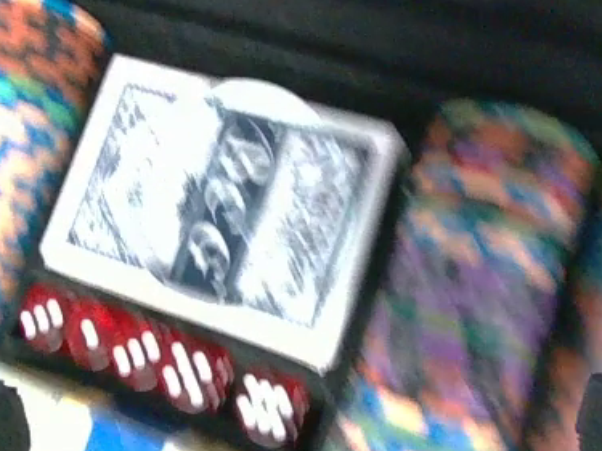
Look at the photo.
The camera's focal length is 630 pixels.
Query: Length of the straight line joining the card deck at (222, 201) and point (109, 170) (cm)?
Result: 4
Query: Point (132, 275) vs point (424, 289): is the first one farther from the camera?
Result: Yes
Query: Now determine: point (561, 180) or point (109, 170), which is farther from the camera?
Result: point (109, 170)
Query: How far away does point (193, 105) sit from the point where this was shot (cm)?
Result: 18
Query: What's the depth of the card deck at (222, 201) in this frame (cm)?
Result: 17
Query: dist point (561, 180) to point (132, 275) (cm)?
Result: 11
